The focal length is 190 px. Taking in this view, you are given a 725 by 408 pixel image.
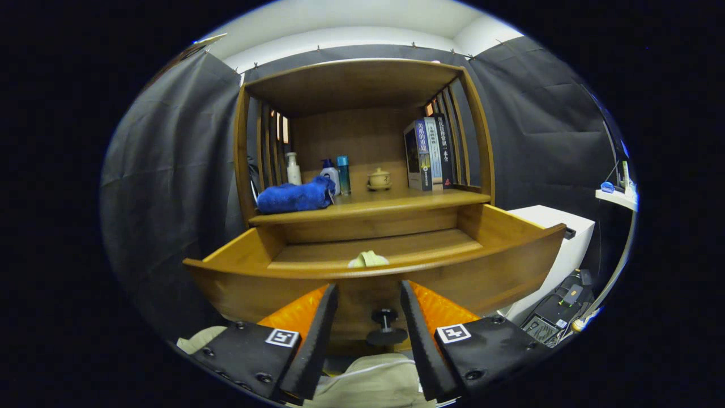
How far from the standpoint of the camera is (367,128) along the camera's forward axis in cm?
65.1

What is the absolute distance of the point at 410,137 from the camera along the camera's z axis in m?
0.565

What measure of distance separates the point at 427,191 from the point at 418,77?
15.35 inches

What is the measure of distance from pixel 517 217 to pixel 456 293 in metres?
0.201

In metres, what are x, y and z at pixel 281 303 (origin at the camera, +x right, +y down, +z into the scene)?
(-0.090, 0.109, 0.155)

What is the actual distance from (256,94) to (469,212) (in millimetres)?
682

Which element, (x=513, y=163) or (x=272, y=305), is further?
(x=513, y=163)

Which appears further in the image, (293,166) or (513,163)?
(513,163)

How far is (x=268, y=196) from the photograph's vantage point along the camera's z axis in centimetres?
37.4

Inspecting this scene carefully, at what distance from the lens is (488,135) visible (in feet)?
1.022

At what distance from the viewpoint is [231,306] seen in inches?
6.22

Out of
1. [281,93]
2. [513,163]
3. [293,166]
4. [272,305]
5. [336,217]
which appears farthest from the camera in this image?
[513,163]

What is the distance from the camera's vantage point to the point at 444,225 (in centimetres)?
49.3

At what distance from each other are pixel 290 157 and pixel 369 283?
1.885 feet

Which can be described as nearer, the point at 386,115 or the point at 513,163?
the point at 386,115

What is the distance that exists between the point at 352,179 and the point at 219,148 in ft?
2.889

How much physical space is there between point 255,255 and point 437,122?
63.0cm

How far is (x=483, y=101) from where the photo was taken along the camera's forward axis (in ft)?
2.743

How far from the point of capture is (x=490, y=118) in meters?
0.863

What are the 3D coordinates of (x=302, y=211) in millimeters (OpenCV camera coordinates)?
(-142, 0, 385)

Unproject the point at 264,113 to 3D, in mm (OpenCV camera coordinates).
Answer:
(-295, -321, 398)

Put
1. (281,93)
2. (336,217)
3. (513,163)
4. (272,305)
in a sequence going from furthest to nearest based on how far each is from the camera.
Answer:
1. (513,163)
2. (281,93)
3. (336,217)
4. (272,305)

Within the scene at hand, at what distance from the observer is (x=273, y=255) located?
16.21 inches
